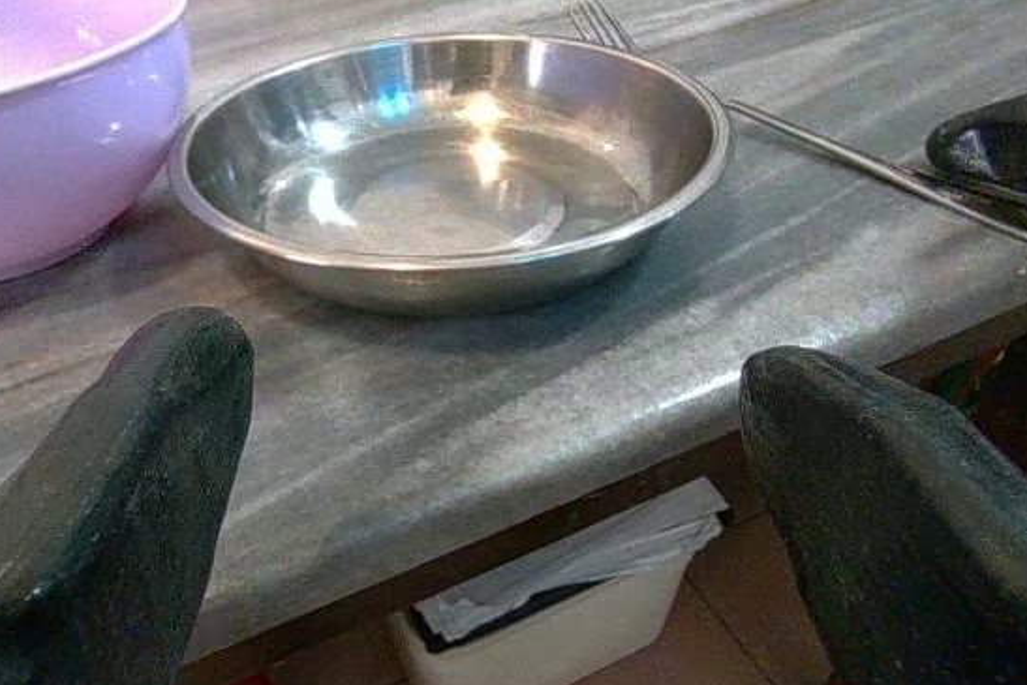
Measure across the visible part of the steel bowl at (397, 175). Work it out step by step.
Actual size ≈ 14.2 cm
Edges: (171, 175), (720, 175)
Size in the image = 720 − 171 = 549 px
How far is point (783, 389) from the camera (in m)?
0.091
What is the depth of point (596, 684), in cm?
84.5
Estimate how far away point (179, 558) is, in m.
0.076
